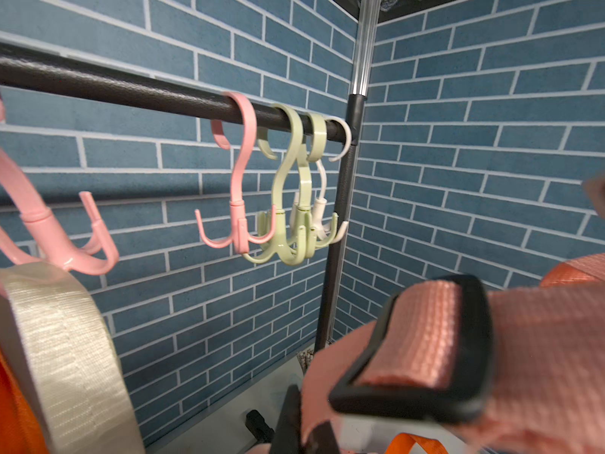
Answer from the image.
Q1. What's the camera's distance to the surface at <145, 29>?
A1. 0.348 metres

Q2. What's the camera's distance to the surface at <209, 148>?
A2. 0.447 metres

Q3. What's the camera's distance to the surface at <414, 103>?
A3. 0.594 metres

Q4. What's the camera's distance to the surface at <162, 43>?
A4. 0.364 metres

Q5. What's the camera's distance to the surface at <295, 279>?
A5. 0.710 metres

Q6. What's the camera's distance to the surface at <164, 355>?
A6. 0.476 metres

